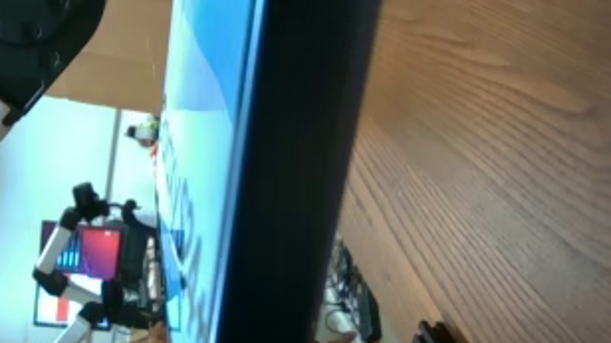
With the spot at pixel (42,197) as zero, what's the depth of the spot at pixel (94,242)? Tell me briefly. Around -928 mm, I think.
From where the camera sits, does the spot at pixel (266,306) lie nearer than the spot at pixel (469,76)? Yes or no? Yes.
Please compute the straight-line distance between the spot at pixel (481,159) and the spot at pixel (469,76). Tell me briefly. About 75 mm apart.
